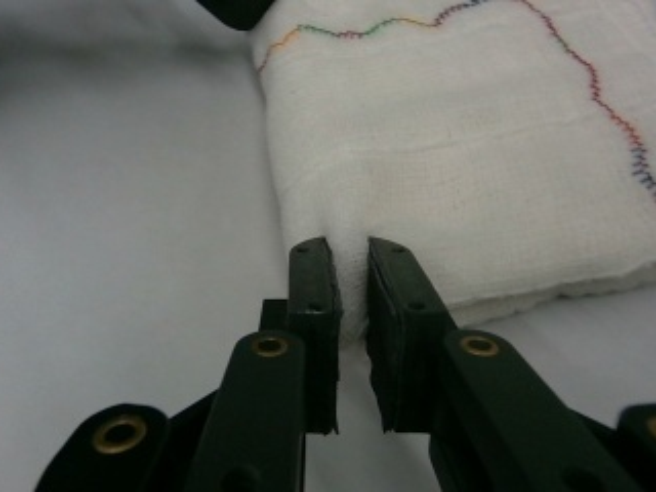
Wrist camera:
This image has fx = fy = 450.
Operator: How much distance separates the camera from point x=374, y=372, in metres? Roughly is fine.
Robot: about 0.09m
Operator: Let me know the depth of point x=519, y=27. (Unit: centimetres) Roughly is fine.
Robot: about 15cm
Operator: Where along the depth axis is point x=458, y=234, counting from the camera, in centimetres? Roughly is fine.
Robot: about 10cm
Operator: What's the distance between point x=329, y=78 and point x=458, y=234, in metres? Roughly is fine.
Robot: about 0.07m
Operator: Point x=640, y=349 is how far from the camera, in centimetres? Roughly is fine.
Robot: about 9cm
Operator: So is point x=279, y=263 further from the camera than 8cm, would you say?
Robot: yes
